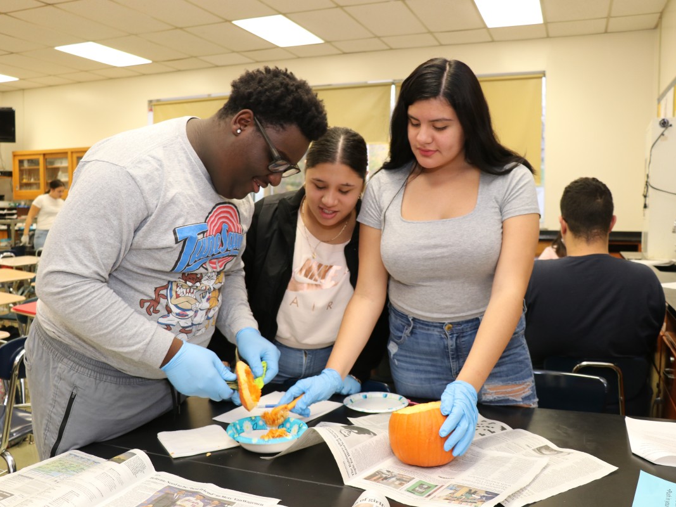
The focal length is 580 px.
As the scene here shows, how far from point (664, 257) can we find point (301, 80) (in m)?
3.57

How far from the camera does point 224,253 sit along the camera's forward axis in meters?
1.27

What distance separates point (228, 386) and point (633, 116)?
18.9ft

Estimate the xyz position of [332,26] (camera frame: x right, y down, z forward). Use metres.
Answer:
(-0.05, -2.18, 5.53)

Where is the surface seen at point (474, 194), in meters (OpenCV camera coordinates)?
(0.34, -0.15, 1.44)

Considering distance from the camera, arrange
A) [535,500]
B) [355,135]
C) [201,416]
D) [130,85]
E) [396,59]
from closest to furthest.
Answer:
[535,500] → [201,416] → [355,135] → [396,59] → [130,85]

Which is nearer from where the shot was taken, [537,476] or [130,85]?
[537,476]

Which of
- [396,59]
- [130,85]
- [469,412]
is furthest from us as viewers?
[130,85]

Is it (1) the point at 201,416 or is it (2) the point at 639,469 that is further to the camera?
(1) the point at 201,416

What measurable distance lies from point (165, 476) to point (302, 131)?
72cm

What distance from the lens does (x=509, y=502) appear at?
3.04 feet

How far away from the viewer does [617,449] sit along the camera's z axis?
1.11 m

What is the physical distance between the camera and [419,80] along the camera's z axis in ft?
4.59

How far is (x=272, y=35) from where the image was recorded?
5.80 meters

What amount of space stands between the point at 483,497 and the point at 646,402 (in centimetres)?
150

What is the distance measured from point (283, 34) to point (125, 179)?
16.9ft

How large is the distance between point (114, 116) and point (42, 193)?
1777 mm

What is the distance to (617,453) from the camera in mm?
1094

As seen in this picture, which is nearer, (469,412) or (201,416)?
(469,412)

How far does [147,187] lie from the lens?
1.09 metres

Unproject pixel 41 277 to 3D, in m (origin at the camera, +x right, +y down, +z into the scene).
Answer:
(-0.54, 0.04, 1.05)

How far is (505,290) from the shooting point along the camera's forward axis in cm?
134

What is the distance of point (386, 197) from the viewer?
153cm
